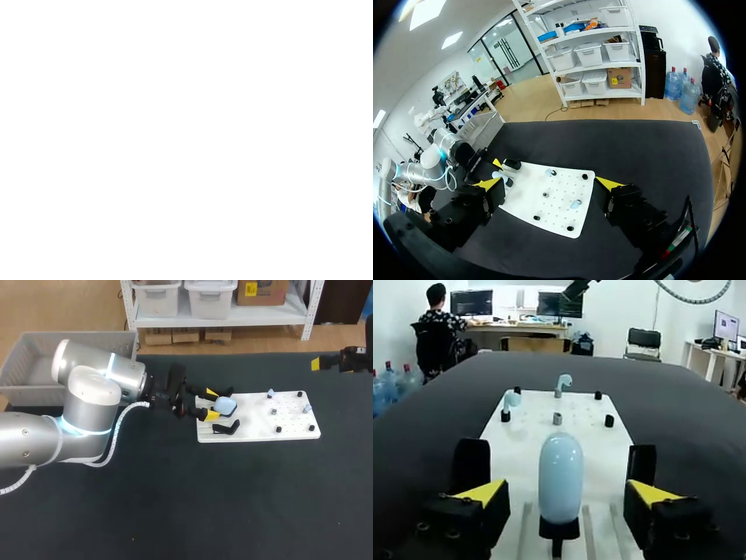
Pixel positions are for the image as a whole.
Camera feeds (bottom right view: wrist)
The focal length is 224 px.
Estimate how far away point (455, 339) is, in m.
1.896
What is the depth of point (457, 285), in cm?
252.1
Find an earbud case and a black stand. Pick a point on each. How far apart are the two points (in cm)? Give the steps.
Earbud case: at (561, 477), depth ≈ 10.2 cm
Black stand: at (557, 529), depth ≈ 10.0 cm
Difference across the image ≈ 2.9 cm
Depth difference = 10.2 − 10.0 = 0.2 cm
Total distance = √(difference across the image² + depth difference²) = √(2.9² + 0.2²) = 2.9 cm
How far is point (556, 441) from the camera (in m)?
0.111
